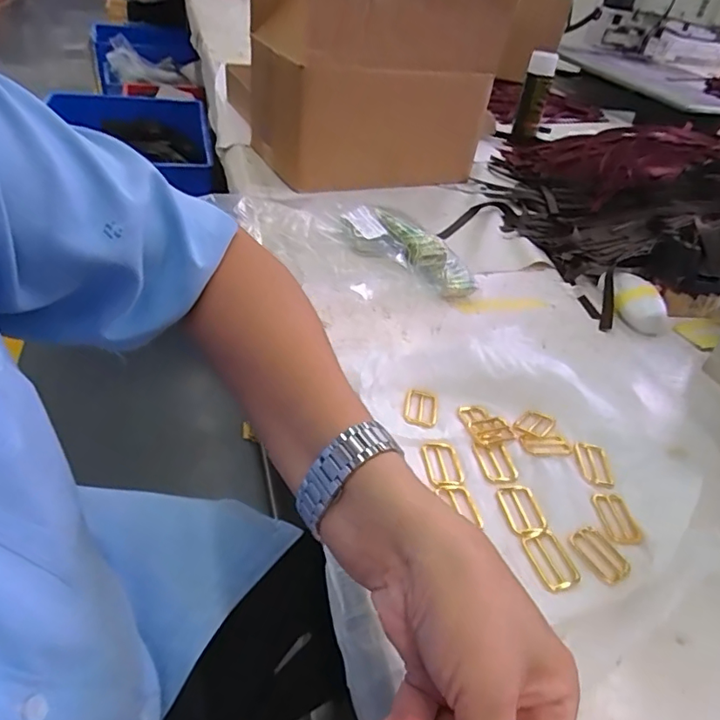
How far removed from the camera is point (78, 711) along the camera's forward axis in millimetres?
235

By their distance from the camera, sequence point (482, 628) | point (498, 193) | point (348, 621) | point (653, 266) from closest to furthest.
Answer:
point (482, 628) < point (348, 621) < point (653, 266) < point (498, 193)

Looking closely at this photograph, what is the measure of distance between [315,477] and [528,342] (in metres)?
0.43

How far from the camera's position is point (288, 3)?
2.851 feet

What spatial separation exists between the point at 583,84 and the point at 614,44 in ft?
0.88

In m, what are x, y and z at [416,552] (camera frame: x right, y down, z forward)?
(0.025, 0.085, 0.230)

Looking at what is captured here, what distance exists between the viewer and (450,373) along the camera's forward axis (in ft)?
1.73

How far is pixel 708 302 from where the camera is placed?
70.3cm

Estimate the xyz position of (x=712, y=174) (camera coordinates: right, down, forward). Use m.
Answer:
(0.642, -0.336, 0.954)

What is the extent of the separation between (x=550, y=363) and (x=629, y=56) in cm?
213.5

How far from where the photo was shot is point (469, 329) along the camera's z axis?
24.81 inches

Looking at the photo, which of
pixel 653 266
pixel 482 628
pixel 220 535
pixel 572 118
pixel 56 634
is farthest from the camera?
pixel 572 118

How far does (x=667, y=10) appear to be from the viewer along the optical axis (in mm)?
2172

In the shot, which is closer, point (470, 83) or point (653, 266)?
point (653, 266)

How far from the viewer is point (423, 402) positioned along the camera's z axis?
52.4 centimetres

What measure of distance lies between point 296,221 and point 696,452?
510 millimetres

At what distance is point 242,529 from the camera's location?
51.4 cm

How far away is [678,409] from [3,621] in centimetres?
61.0

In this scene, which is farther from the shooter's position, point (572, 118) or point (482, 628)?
point (572, 118)

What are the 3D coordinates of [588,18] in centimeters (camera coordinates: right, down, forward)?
(90.7, -135.1, 209.5)

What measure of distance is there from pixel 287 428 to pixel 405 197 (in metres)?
0.75

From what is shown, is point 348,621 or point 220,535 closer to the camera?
point 348,621

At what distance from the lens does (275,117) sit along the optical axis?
3.102ft
